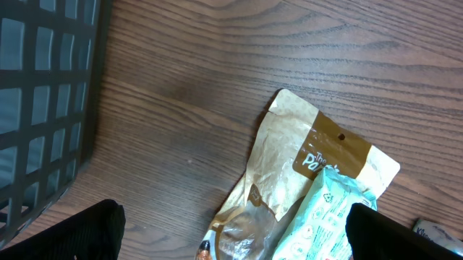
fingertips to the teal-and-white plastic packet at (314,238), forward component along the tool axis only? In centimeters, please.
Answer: 7.8 centimeters from the fingertips.
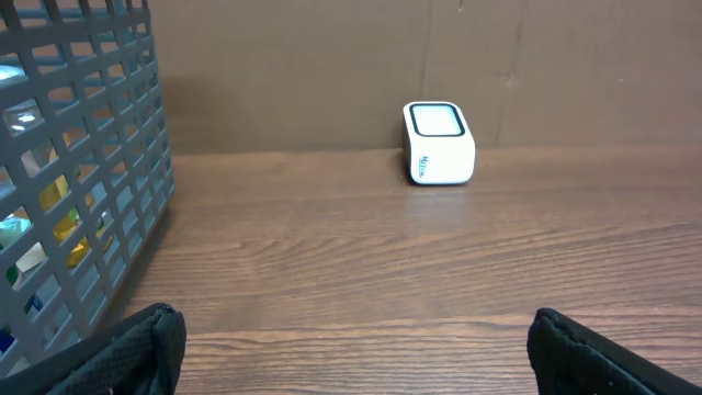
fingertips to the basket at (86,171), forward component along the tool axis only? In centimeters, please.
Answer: 16.0 centimeters from the fingertips.
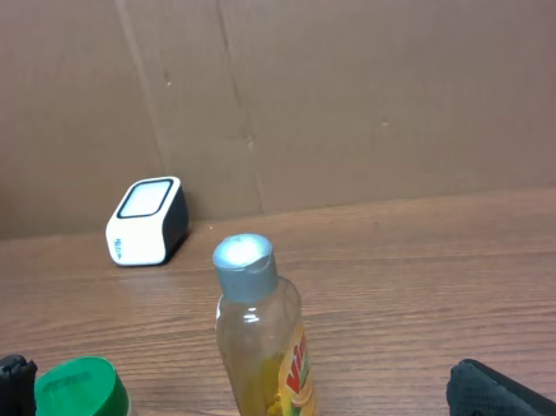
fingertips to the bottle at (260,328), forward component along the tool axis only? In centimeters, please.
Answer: 9.8 centimeters from the fingertips.
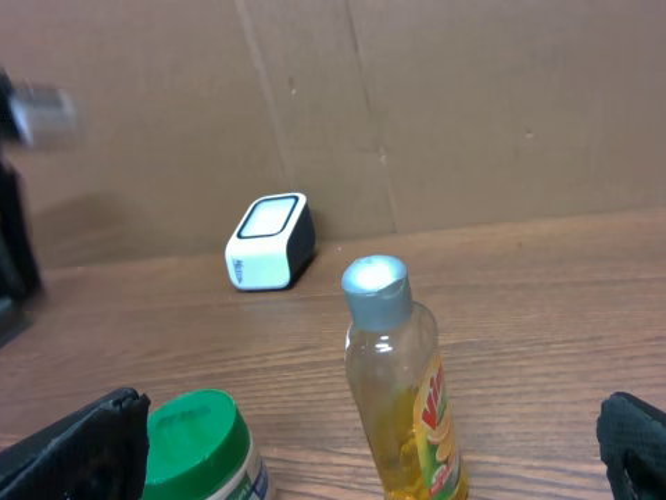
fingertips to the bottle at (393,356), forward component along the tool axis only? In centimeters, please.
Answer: 9.9 centimeters from the fingertips.
